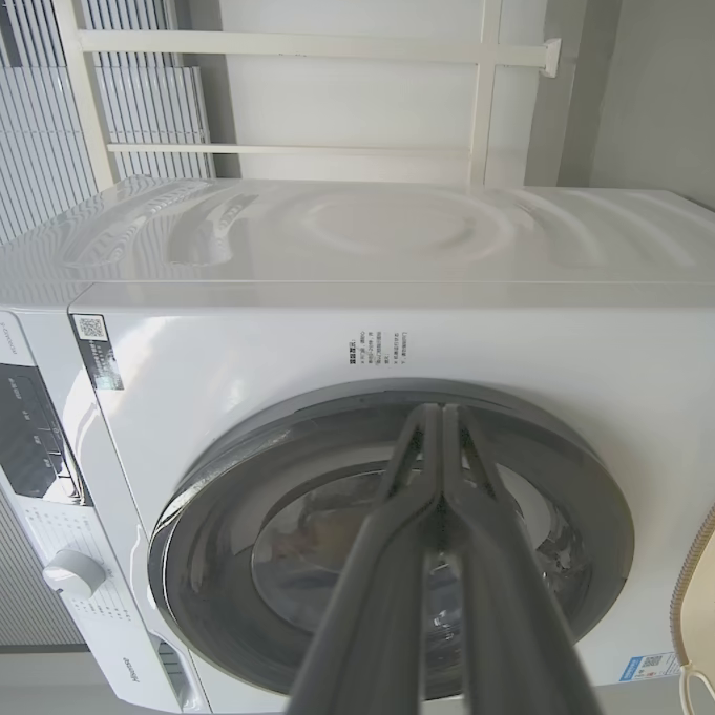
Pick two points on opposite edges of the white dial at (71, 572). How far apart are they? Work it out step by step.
True size ≈ 5.0 cm
Opposite edges: (53, 558), (95, 591)
Apparent size = sqrt((95 - 53)^2 + (591 - 558)^2) = 53 px
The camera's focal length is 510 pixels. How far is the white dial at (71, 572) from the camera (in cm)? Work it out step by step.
Depth = focal length * true size / apparent size = 510 * 5.0 / 53 = 48.1 cm
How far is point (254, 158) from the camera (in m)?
1.089
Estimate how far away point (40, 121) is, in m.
1.103
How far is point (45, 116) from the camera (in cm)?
109.8
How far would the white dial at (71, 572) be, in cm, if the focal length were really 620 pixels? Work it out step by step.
Depth = focal length * true size / apparent size = 620 * 5.0 / 53 = 58.5 cm
